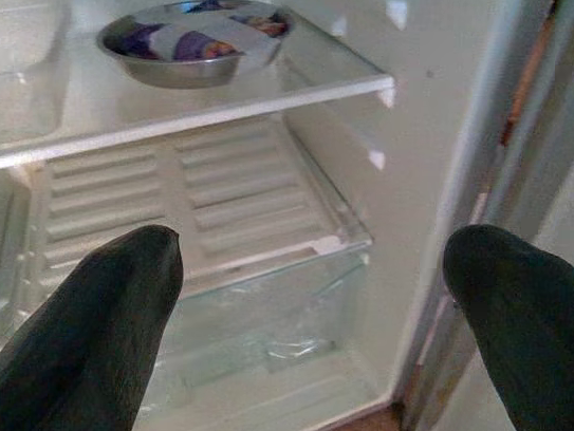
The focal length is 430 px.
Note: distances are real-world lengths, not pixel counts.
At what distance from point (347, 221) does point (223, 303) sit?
0.15 metres

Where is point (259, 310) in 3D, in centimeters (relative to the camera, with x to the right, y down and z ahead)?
(-3.0, 10.4, 47.2)

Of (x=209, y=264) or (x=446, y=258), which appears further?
(x=209, y=264)

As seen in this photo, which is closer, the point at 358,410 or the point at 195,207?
the point at 195,207

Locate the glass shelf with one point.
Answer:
(159, 100)

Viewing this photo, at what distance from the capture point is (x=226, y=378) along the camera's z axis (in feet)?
1.78

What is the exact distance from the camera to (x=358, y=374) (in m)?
0.56

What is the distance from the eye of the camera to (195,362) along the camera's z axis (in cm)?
50.7

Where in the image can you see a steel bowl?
(196,42)

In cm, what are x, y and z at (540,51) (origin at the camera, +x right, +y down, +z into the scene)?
(12.8, -8.3, 21.5)

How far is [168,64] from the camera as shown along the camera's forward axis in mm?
303

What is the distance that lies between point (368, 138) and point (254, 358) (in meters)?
0.31

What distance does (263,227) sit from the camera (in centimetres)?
40.8

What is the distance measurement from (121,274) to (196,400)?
1.679 ft

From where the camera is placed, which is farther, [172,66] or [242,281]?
[242,281]

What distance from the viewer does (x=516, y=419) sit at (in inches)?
3.20

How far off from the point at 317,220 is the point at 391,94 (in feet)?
0.46

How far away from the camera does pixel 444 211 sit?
319 mm

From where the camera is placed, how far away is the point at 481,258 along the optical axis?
0.09m
